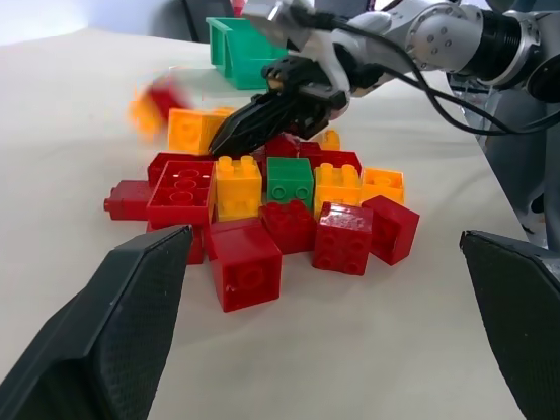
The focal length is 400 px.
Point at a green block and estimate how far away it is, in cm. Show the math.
Location: (291, 179)
Endpoints: (267, 183), (313, 183)
Apparent size = 313 - 267 = 46 px
Actual size ≈ 2.9 cm
Distance from the camera = focal length × actual size / apparent size = 400 × 2.9 / 46 = 25.2 cm
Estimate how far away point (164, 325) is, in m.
0.08
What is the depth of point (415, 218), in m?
0.23
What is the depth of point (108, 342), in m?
0.06
